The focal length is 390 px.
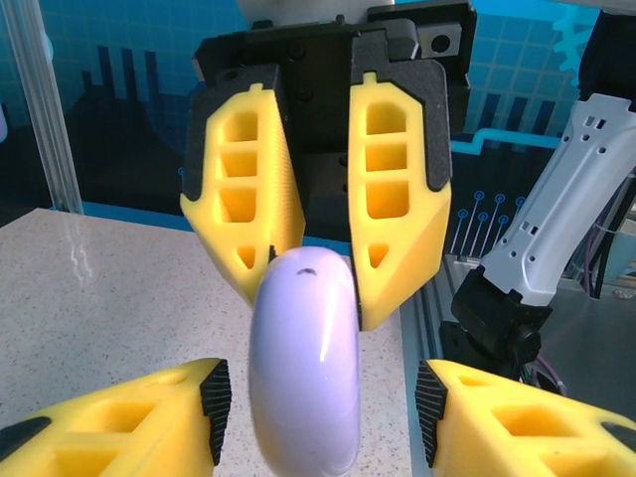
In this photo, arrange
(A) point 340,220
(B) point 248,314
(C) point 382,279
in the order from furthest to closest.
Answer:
(A) point 340,220 > (B) point 248,314 > (C) point 382,279

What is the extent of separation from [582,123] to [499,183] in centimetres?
34.2

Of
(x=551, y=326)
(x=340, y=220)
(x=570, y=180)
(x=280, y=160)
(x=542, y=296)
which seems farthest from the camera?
(x=340, y=220)

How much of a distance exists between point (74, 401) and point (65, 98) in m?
0.826

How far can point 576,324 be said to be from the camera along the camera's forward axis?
59.6cm

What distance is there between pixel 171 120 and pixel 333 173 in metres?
0.641

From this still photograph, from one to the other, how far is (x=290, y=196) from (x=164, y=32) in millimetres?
656

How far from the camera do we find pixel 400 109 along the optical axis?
0.102 meters

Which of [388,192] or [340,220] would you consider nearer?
[388,192]

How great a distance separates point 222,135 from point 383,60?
5.0cm

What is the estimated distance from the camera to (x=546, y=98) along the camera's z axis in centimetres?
60.6

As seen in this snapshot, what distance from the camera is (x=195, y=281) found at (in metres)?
0.597

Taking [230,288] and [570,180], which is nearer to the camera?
[570,180]

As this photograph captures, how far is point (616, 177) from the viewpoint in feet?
1.100

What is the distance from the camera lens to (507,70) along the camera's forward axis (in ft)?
1.944

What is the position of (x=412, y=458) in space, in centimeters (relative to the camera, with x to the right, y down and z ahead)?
(9.5, 22.0, 38.3)

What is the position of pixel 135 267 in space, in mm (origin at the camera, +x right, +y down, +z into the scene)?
(-290, 47, 613)

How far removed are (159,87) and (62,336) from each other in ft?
1.445

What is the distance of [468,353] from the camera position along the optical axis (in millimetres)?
481

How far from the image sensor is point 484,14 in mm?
561

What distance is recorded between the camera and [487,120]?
631 mm

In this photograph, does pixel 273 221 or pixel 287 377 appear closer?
pixel 287 377

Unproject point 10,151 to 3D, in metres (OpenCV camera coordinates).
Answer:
(-0.544, -0.153, 0.677)
